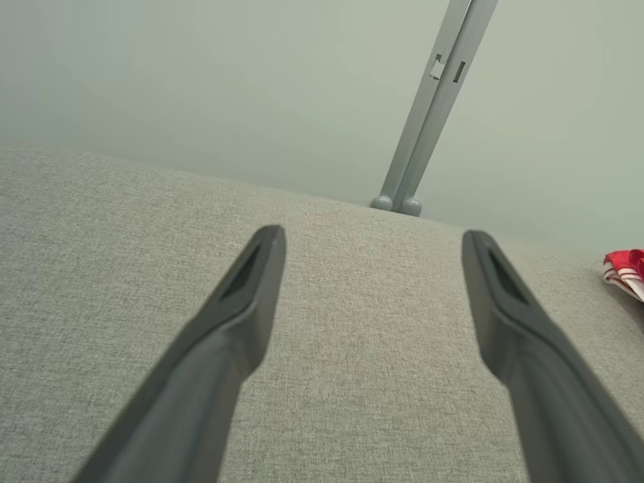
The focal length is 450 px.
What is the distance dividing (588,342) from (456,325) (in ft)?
0.389

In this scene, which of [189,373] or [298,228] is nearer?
[189,373]

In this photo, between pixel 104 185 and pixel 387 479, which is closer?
pixel 387 479

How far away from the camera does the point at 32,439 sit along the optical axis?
197 mm

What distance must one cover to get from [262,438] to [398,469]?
0.069 m

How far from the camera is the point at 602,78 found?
666 millimetres

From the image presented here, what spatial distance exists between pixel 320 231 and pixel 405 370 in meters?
0.144

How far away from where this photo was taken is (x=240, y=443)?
21.7 centimetres

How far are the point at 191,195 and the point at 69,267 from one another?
0.118m

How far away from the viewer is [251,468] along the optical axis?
0.209 meters

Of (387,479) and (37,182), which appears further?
(37,182)

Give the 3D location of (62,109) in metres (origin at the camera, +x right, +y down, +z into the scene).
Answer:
(-0.331, -0.169, 0.586)

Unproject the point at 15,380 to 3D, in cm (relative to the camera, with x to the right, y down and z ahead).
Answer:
(-14.0, 6.4, 21.5)

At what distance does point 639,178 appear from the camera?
0.776m

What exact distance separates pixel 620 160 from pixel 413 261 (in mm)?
615

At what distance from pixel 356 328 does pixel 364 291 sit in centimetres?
4.0

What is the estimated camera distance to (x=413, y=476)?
0.223 metres

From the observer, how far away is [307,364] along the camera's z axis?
26.1 cm

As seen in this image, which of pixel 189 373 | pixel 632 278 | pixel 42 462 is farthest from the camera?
pixel 632 278

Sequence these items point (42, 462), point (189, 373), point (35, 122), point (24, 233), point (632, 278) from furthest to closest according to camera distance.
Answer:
point (35, 122)
point (632, 278)
point (24, 233)
point (42, 462)
point (189, 373)

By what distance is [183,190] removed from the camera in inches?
14.85

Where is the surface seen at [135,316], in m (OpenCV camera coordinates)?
(-0.104, 0.042, 0.260)

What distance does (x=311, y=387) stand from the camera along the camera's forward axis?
0.250 m
